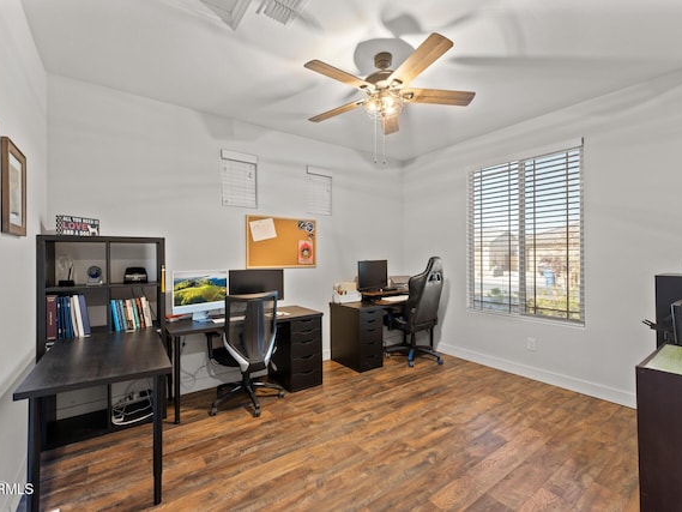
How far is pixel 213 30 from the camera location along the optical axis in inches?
78.6

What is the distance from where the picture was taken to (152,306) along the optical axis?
2.78 meters

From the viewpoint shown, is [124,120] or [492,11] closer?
[492,11]

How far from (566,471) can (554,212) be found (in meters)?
2.29

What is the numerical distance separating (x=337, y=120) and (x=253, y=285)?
1885 millimetres

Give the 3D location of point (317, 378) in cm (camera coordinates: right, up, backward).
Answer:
(-24, -120, -324)

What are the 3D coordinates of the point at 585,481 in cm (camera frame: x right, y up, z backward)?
(138, -128, -192)

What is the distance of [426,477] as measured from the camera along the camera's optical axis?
1935 mm

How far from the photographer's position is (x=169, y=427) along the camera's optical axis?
2.46 m

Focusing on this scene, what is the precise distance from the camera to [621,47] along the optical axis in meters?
2.26

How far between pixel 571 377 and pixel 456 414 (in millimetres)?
1350

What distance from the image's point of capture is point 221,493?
5.82ft

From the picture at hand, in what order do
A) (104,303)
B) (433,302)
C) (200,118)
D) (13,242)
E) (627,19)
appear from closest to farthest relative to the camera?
(13,242)
(627,19)
(104,303)
(200,118)
(433,302)

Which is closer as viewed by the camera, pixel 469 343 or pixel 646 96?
pixel 646 96

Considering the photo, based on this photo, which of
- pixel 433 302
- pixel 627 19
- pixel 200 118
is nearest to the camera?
pixel 627 19

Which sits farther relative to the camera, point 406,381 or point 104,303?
point 406,381

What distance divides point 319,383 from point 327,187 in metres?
2.26

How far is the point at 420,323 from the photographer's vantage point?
390 cm

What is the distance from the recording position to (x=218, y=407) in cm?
278

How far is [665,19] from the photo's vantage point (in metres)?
2.00

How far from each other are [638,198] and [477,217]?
4.80 ft

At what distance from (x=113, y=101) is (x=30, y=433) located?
249cm

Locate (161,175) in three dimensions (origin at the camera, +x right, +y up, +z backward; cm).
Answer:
(-163, 72, -293)
